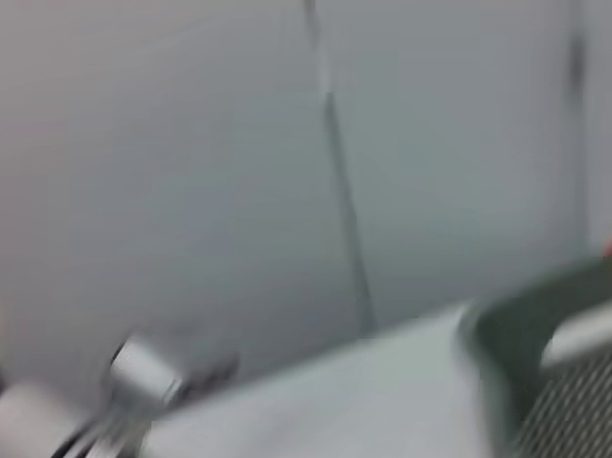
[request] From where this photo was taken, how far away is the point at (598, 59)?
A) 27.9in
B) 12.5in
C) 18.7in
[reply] A
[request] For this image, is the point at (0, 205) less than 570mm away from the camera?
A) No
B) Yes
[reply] A
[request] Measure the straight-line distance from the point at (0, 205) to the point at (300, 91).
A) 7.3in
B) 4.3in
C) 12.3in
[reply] C
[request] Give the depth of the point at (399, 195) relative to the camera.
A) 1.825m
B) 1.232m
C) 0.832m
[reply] C
